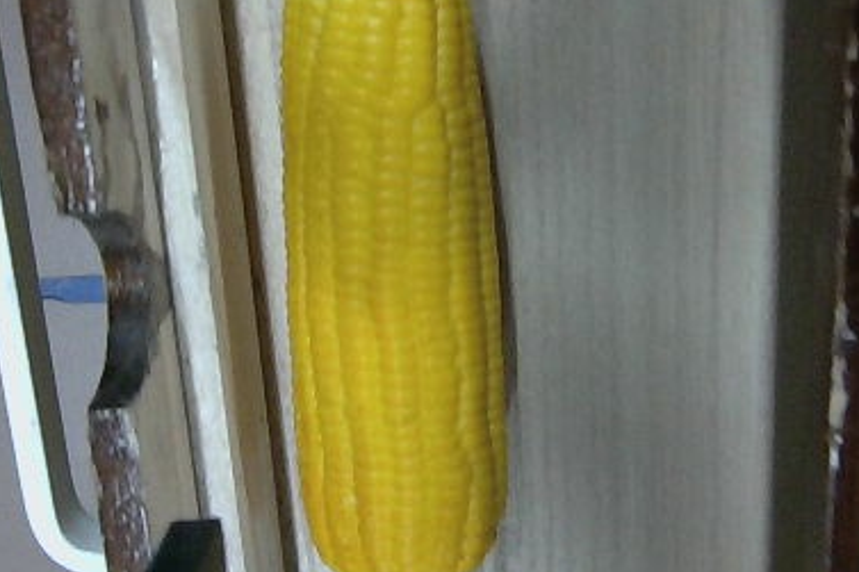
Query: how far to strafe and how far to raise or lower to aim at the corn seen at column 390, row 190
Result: 0.026 m to the left and 0.045 m up
